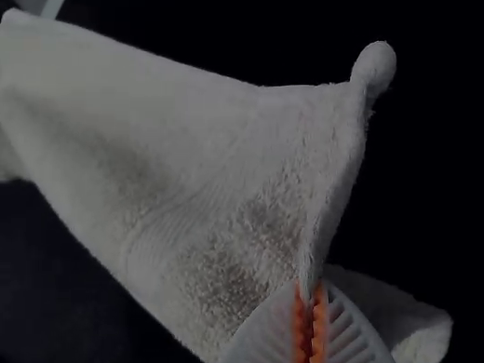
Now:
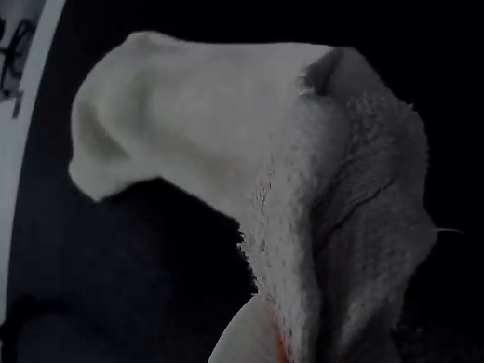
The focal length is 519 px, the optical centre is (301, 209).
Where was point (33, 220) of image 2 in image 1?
out of view
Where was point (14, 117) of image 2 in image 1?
out of view
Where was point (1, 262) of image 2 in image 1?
out of view
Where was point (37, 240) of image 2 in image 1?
out of view
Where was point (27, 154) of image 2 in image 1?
out of view
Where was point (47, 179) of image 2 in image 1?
out of view
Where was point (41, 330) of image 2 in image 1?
out of view
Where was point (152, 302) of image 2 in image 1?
out of view
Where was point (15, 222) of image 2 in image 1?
out of view
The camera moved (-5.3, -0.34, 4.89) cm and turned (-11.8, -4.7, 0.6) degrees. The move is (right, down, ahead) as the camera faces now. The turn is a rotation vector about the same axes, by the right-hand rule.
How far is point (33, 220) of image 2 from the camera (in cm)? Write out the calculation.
Match in image 1: out of view, so can't triangulate
Depth ~ 54.2 cm
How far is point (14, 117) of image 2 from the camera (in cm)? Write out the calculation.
Match in image 1: out of view, so can't triangulate
Depth ~ 73.4 cm
